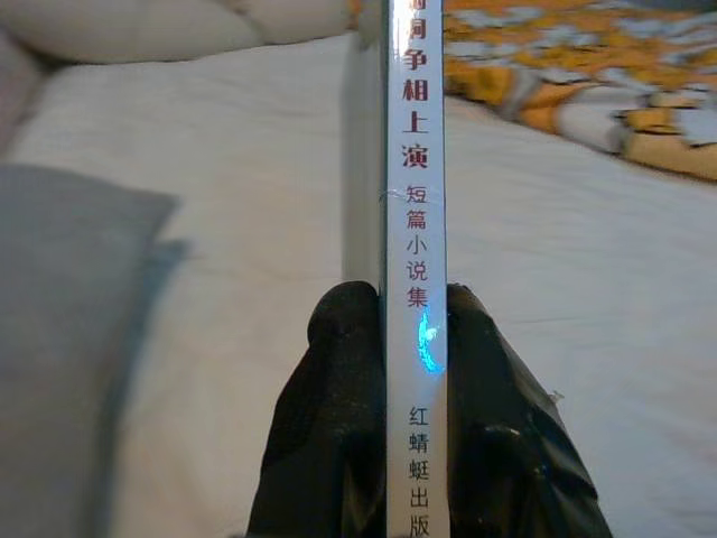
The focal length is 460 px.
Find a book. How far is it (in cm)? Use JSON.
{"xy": [417, 169], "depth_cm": 7.9}
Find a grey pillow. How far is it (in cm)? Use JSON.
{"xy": [68, 335], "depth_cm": 25.5}
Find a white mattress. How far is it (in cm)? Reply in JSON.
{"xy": [245, 202], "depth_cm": 54.2}
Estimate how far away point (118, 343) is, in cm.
29.6
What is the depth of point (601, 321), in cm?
39.6
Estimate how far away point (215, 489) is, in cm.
28.1
